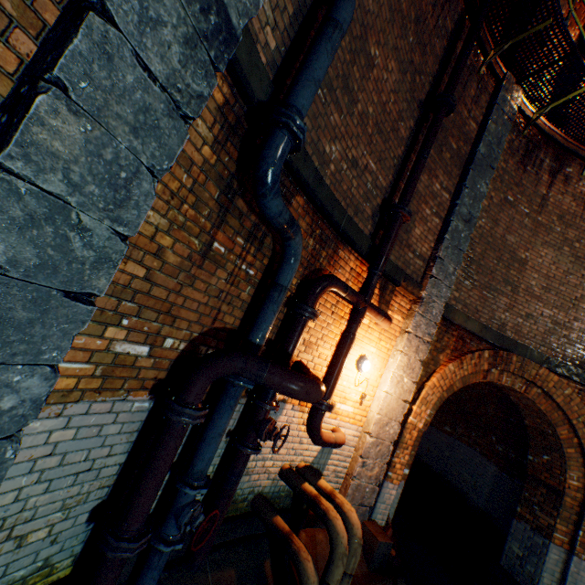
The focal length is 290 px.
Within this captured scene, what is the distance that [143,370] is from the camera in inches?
91.4

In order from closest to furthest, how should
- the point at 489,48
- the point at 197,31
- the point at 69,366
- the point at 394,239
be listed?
the point at 197,31 < the point at 69,366 < the point at 394,239 < the point at 489,48

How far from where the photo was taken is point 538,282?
6.53 metres

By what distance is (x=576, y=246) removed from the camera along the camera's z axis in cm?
670

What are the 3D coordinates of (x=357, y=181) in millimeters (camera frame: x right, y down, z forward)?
(930, -1581, 4164)

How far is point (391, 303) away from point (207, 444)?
3.79 metres

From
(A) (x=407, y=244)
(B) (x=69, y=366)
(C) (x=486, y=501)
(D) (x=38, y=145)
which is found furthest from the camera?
(C) (x=486, y=501)

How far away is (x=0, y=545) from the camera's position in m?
1.82

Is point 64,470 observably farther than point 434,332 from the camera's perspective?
No

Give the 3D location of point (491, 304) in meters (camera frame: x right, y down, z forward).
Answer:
(4.26, 0.26, 6.27)

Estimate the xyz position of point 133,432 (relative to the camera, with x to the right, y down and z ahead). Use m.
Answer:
(-1.32, 1.17, 2.44)

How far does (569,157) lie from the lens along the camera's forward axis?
6.92m

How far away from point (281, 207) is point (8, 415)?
6.86 feet

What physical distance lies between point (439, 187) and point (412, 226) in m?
1.06

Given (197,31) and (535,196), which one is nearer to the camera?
(197,31)

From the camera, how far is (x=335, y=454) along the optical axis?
16.2 feet

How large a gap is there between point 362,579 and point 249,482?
2.51 metres

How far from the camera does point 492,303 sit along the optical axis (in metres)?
6.28

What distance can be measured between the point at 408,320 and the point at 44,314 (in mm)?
5171

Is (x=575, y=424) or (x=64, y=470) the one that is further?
(x=575, y=424)

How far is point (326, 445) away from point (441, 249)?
4009 millimetres

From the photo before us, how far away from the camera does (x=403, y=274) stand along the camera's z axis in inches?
203

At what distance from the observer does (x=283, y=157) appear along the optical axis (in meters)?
2.25
